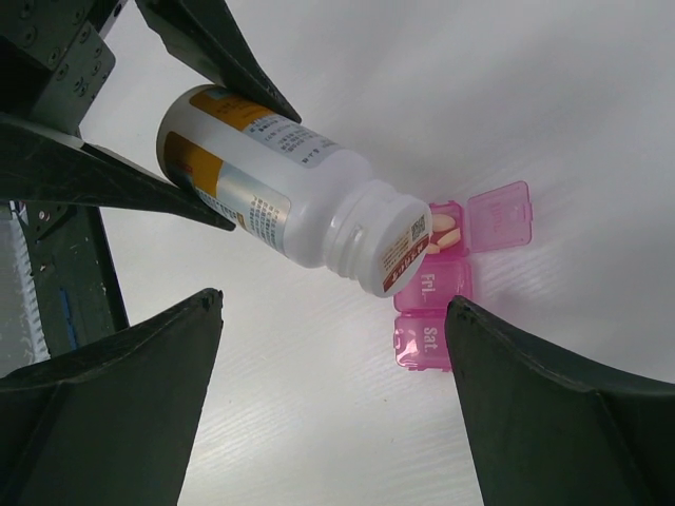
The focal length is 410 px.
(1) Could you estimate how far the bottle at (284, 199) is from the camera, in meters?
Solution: 0.145 m.
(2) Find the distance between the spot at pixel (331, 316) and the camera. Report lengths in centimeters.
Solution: 26.2 cm.
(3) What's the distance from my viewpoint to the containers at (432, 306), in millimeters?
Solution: 210 mm.
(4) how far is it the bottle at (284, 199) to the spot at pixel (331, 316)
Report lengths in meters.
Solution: 0.131 m.
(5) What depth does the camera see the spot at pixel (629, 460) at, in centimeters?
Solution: 5.7 cm.
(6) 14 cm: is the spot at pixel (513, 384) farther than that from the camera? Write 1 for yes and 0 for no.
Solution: 0
